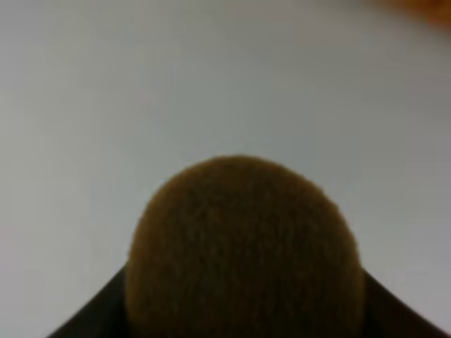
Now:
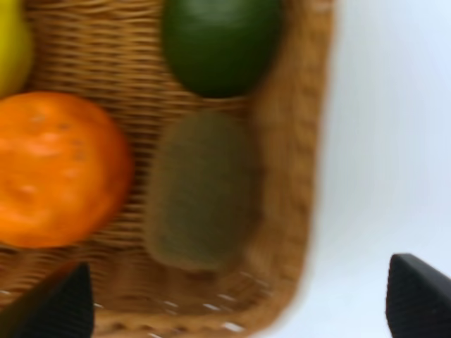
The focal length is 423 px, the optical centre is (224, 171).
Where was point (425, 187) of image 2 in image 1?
out of view
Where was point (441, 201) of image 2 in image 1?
out of view
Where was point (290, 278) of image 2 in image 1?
out of view
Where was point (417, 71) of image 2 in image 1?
out of view
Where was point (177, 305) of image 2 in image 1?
out of view
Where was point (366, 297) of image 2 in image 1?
out of view
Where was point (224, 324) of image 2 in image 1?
out of view
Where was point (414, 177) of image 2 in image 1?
out of view
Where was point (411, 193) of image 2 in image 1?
out of view
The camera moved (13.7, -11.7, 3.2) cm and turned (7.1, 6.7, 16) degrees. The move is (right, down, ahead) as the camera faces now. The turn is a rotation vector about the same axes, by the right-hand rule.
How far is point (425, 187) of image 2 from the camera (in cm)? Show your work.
In image 1: out of view, so can't triangulate
Depth by eye ≈ 26.3 cm
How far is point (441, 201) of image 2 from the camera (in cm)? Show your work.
In image 1: out of view, so can't triangulate
Depth by eye ≈ 26.4 cm
